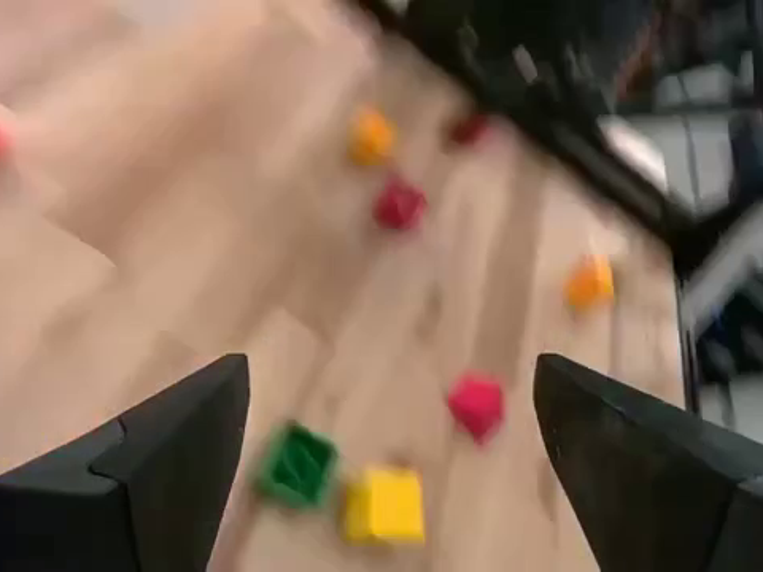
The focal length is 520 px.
On which side of the gripper does the green block seen at [294, 477] appear in the picture, right or left?

left

Is the yellow block seen at [383, 514] within 9.3 cm of the gripper's fingertips, taking the shortest straight path? Answer yes or no.

No.

